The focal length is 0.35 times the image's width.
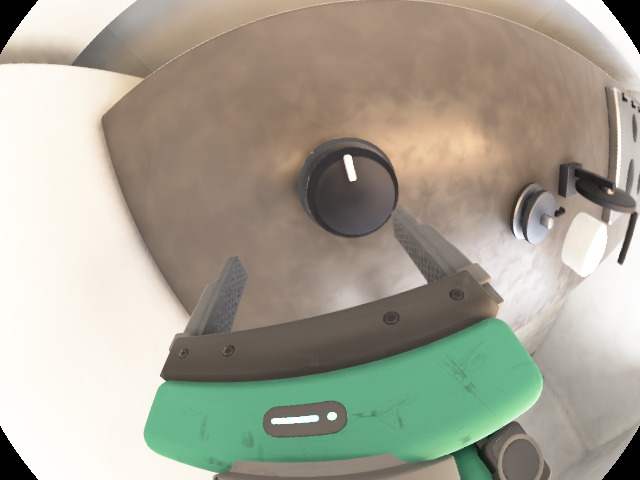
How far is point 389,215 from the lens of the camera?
0.654 ft

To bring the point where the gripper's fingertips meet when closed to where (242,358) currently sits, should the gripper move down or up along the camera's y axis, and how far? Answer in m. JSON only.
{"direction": "down", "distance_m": 0.031}

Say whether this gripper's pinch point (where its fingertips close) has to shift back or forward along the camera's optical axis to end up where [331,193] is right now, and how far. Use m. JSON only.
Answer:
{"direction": "forward", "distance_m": 0.034}

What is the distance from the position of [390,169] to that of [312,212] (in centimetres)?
8.0

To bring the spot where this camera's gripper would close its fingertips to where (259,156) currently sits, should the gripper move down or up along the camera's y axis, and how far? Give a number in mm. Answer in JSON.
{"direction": "up", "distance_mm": 93}

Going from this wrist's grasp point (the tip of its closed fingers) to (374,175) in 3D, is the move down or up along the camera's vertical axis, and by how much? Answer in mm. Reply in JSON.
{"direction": "up", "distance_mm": 59}

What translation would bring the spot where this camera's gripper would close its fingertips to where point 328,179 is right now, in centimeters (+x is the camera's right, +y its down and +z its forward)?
(1.1, -5.5, 2.9)

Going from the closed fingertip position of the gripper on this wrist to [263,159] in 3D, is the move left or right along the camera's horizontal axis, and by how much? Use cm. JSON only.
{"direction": "left", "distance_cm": 5.6}

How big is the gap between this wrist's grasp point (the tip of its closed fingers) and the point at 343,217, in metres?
0.056

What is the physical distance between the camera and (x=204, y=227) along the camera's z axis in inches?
9.87

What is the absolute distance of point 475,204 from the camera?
0.821 ft

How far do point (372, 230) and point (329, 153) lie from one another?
80 millimetres

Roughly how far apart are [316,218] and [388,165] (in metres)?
0.081

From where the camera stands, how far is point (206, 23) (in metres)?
0.341

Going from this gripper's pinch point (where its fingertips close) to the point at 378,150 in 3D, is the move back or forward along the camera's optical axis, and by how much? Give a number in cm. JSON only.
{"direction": "forward", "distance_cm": 5.2}

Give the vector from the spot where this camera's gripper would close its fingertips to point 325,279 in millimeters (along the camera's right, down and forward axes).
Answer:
(11, 48, 137)

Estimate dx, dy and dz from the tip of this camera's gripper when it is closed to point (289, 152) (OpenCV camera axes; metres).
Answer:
(-0.028, -0.095, 0.067)

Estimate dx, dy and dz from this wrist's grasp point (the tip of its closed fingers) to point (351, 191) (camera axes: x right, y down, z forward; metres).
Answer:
(0.030, -0.046, 0.034)

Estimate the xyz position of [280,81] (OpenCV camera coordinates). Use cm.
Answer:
(-4.0, -16.2, 18.5)

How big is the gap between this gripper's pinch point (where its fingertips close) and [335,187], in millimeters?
60
